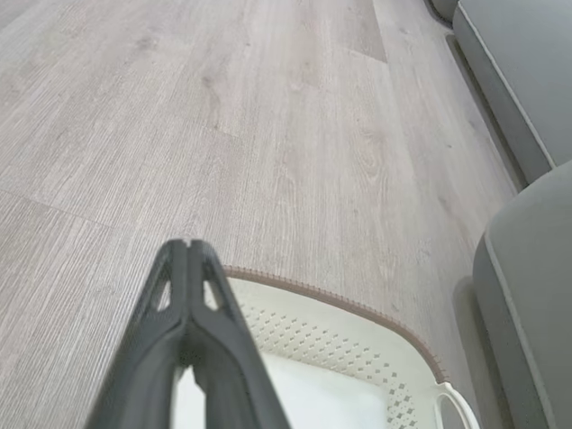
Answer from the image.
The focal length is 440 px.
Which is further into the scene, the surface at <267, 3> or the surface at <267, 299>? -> The surface at <267, 3>.
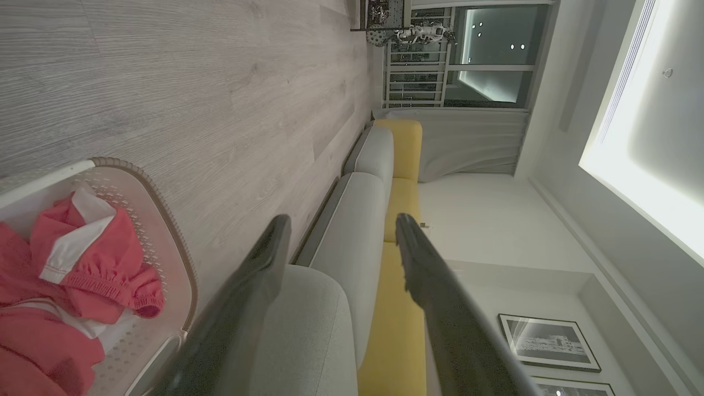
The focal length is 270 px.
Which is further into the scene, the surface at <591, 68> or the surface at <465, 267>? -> The surface at <591, 68>.
